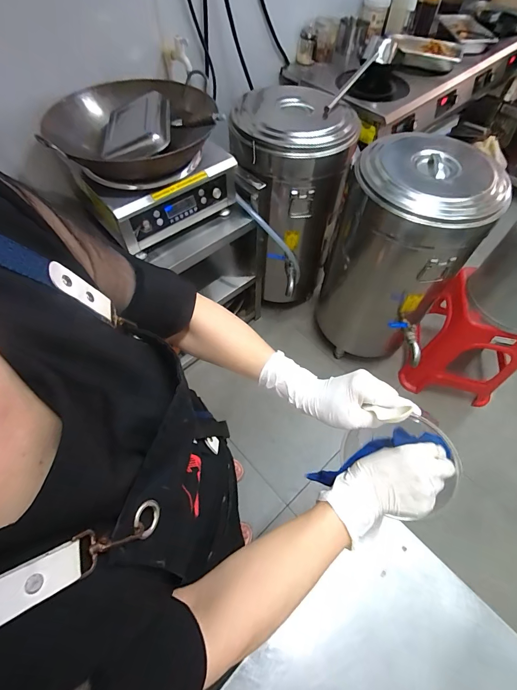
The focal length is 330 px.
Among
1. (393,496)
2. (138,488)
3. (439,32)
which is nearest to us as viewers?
(138,488)

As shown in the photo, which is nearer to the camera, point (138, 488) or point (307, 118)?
point (138, 488)

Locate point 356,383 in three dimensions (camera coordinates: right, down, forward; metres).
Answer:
(0.114, 0.044, 0.388)

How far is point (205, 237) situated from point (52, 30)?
1.371m

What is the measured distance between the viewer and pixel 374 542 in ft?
1.705

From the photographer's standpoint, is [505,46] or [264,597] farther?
[505,46]

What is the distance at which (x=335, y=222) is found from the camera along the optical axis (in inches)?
54.80

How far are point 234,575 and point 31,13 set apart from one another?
2.304 m

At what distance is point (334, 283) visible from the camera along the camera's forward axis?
158.6 cm

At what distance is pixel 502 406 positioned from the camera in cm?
149.9

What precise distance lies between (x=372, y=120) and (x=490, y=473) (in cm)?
142.5

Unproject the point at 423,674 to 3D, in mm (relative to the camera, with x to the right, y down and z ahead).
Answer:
(223, 446, 451)

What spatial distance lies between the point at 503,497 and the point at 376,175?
4.040ft

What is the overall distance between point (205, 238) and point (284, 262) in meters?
0.339

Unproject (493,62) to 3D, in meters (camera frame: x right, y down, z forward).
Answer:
(1.119, -1.343, 1.586)

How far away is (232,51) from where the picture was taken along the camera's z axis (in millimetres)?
1189

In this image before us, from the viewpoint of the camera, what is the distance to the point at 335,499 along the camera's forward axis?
382mm

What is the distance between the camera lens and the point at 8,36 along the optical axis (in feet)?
5.132

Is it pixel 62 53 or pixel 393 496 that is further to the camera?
pixel 62 53

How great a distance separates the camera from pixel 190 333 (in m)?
0.420

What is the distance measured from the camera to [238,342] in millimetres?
428

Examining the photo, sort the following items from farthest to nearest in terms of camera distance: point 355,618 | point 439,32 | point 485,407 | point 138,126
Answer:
1. point 439,32
2. point 485,407
3. point 138,126
4. point 355,618

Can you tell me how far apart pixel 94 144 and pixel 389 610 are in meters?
1.343
